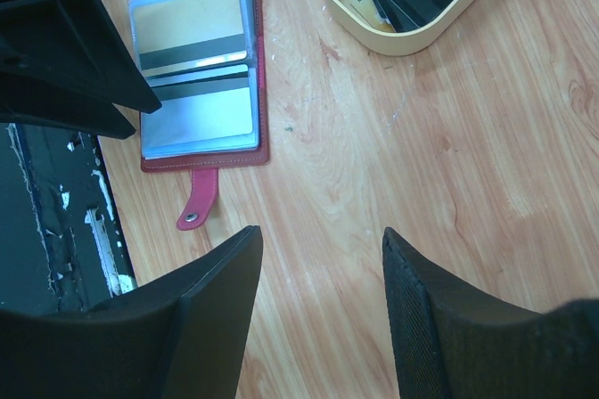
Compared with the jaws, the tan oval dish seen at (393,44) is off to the right.
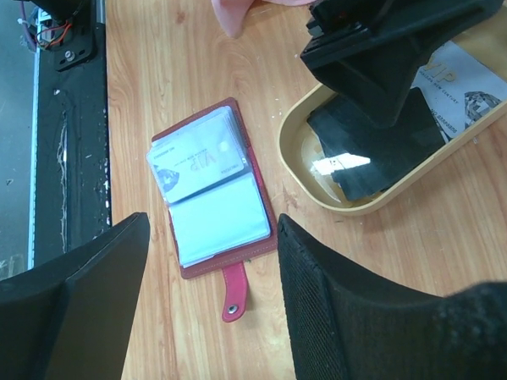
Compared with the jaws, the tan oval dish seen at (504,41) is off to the right.
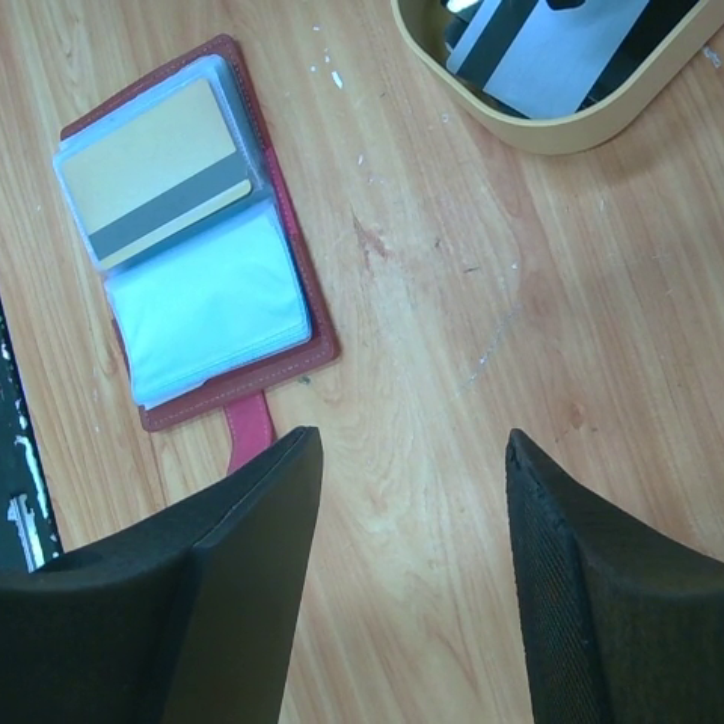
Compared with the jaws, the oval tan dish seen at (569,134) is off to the right.
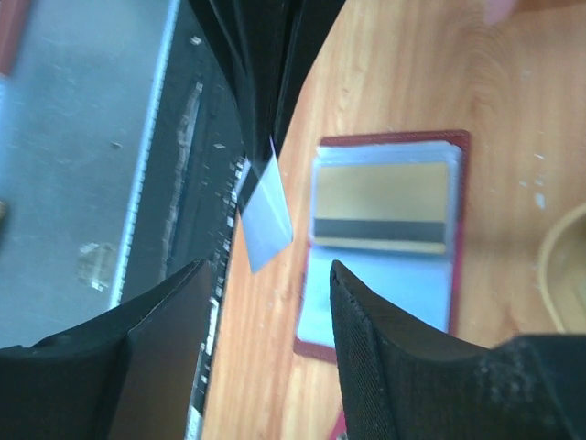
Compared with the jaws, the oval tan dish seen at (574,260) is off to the right.
